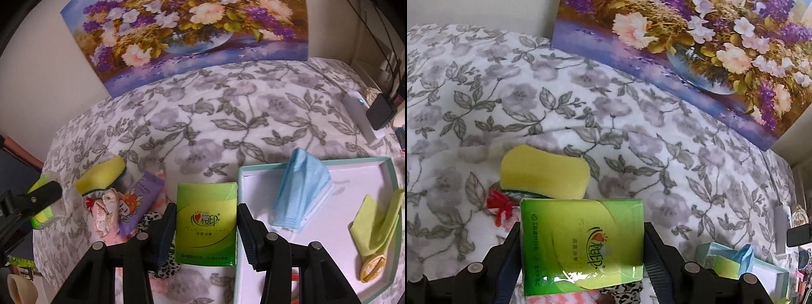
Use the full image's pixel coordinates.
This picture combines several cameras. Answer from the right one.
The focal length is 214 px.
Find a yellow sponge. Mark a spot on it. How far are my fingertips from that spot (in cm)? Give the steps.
Where the fingertips would meet: pixel (580, 227), depth ≈ 13.1 cm
Yellow sponge: pixel (544, 176), depth ≈ 21.8 cm
Ahead = object depth - fingertip depth = 21.8 - 13.1 = 8.7 cm
Right of the fingertips ≈ -3.8 cm
Down from the fingertips ≈ -3.0 cm
Total distance = √(ahead² + right² + down²) = √(8.7² + (-3.8)² + (-3.0)²) = 10.0 cm
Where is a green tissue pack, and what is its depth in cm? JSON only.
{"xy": [582, 241], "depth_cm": 9.6}
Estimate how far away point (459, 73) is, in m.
0.323
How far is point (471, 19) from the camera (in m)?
0.387
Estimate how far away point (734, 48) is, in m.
0.268
